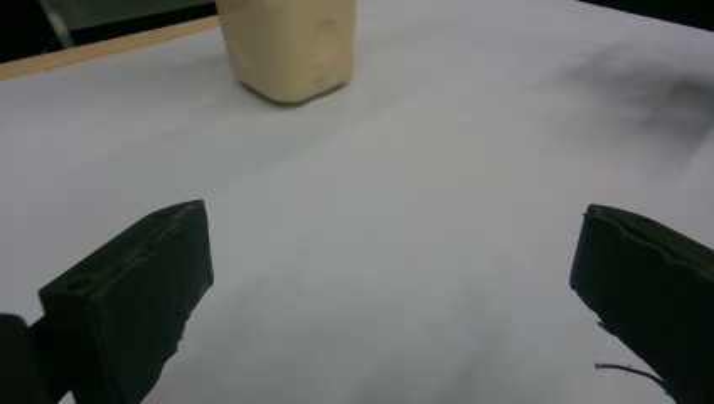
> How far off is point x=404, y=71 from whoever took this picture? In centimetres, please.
~33.7 centimetres.
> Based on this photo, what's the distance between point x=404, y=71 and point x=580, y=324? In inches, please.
~10.0 inches.
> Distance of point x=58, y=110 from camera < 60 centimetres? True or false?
True.
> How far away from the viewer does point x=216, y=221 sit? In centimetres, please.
~19.7 centimetres.
